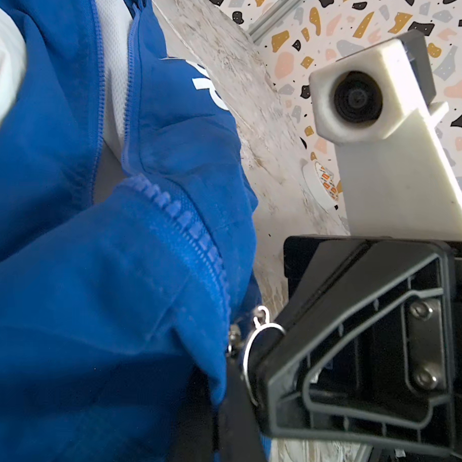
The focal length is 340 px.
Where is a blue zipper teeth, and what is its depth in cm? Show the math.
Pixel: (185, 217)
Edges: (140, 174), (227, 287)
Span in pixels = sqrt((227 - 140)^2 + (287 - 174)^2) = 143 px
Physical span ≈ 3.9 cm
Distance = focal length * physical span / span in pixels = 340 * 3.9 / 143 = 9.3 cm
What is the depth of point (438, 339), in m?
0.11
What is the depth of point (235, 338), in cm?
9.8
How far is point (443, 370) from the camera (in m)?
0.11
